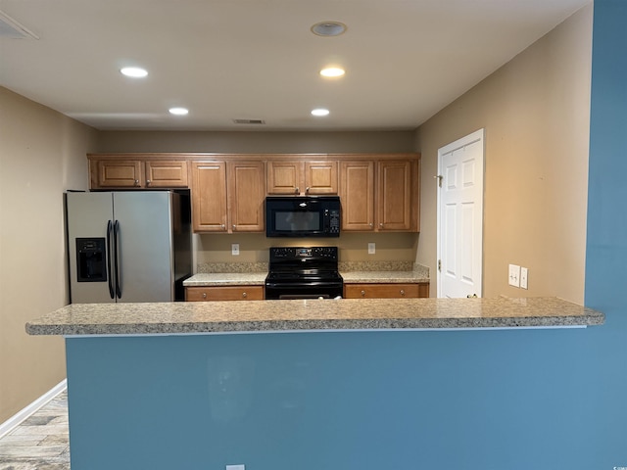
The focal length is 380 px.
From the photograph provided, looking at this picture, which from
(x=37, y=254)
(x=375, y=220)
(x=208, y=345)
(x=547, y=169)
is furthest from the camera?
(x=375, y=220)

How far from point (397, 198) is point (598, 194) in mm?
2342

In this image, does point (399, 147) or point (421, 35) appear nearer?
point (421, 35)

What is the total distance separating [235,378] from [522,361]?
122 centimetres

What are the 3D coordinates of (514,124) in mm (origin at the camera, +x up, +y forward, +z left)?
(622, 2117, -1136)

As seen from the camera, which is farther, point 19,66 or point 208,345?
point 19,66

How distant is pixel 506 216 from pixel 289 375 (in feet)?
5.11

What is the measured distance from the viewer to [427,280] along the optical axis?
365 centimetres

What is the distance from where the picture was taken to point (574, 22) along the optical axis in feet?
5.49

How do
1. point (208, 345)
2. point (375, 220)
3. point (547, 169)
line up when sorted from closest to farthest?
point (208, 345), point (547, 169), point (375, 220)

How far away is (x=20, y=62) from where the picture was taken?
7.16 ft

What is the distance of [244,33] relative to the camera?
73.3 inches

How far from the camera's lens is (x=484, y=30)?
1850 mm

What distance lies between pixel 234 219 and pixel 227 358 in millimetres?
2439

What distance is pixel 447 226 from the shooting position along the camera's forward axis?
3186 millimetres

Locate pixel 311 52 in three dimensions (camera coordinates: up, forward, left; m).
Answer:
(1.01, 2.08, 0.01)

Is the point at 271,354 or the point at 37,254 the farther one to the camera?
the point at 37,254

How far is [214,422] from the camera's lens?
1.57 metres

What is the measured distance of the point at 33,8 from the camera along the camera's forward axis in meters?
1.63

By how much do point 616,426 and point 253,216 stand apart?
313 centimetres

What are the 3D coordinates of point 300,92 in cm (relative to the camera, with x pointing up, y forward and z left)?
(105, 277, 10)

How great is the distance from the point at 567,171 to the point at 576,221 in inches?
9.2

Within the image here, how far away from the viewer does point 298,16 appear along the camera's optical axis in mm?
1706
